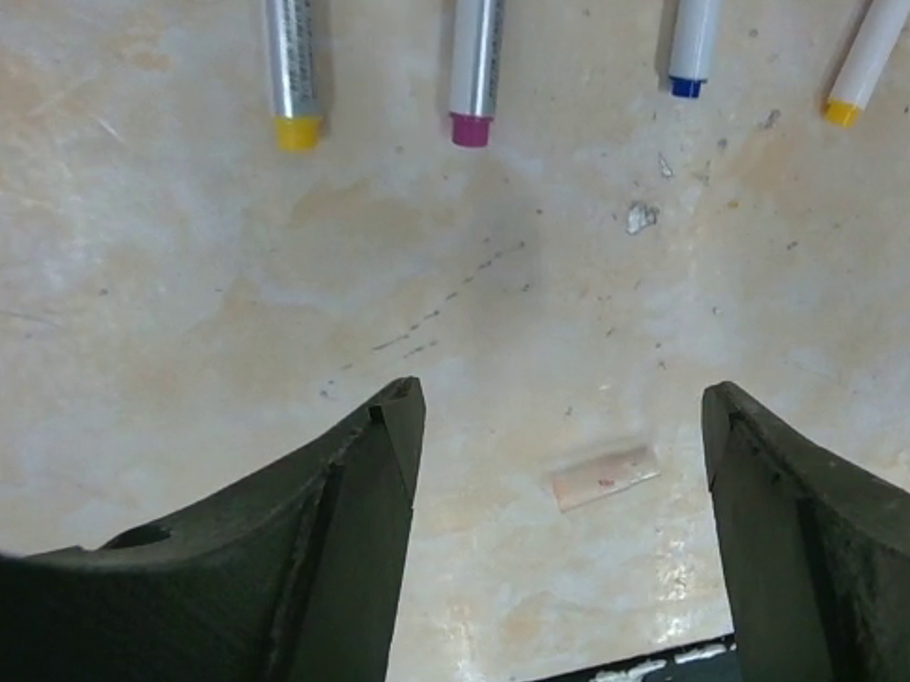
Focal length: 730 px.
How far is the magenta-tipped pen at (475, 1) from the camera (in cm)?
15.5
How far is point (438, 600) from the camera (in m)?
0.233
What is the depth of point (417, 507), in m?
0.217
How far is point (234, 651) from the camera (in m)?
0.066
